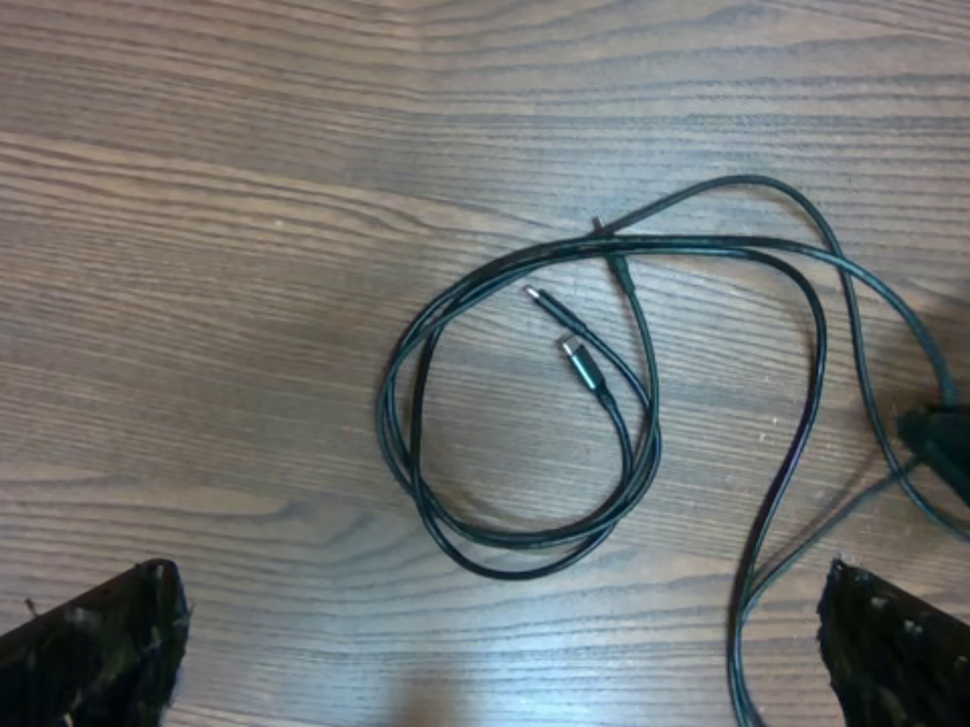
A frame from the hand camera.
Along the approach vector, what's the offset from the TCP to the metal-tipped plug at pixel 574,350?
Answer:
23.1 cm.
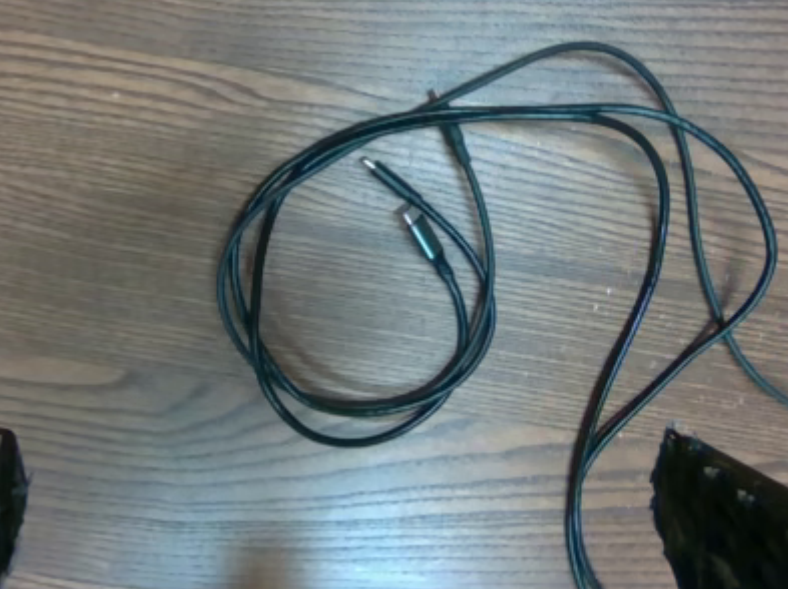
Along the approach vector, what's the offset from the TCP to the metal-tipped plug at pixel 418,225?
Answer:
23.0 cm.
